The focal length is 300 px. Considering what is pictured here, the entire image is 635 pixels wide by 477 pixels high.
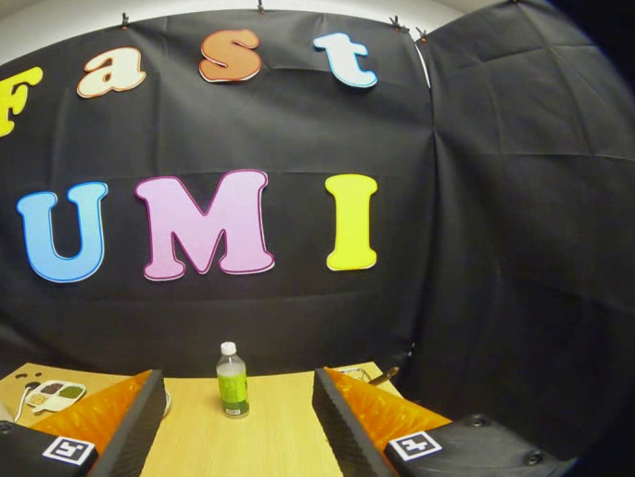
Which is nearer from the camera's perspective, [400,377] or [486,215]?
[486,215]

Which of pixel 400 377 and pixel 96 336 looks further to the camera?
pixel 400 377

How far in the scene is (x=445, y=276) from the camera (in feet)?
2.939

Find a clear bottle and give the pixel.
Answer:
(231, 380)

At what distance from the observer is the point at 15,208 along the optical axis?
587 mm

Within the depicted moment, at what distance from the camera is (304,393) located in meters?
0.655

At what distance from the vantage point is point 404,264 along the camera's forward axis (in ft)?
2.989

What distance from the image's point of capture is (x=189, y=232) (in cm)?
73.7

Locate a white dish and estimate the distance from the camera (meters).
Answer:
[56,394], 0.454 meters

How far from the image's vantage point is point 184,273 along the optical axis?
2.430ft

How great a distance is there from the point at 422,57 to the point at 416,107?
0.287 metres

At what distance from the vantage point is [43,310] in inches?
24.92

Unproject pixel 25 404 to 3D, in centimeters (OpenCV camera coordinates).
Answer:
(-69.8, 48.8, 37.4)

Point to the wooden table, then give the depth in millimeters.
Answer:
(280, 457), 414 millimeters

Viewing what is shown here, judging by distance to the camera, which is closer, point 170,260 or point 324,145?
point 170,260

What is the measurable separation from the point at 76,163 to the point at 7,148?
33.6cm

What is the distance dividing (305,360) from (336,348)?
10.4 centimetres

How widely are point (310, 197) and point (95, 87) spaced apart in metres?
0.770

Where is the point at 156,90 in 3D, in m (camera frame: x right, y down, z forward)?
(-0.427, -0.505, 0.688)

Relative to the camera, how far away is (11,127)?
0.550 meters
